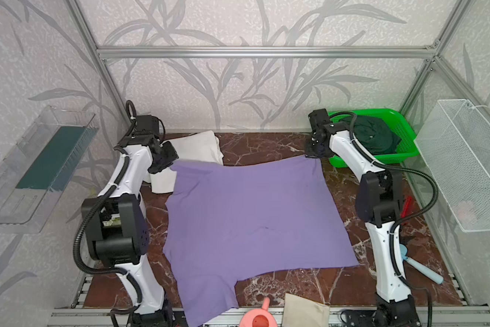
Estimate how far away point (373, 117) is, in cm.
120.6
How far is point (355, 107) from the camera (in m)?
1.202
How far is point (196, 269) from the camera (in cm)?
84.6
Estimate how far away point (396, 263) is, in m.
0.644
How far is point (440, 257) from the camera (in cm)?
88.0
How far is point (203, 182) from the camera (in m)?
1.036
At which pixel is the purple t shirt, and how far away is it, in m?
(222, 228), 0.923 m
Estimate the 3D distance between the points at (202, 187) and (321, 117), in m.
0.506
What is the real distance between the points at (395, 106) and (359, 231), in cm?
60.4
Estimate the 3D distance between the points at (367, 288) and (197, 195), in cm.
64.2
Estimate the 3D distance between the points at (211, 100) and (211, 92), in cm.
3.9
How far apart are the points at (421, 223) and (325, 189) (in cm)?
34.2
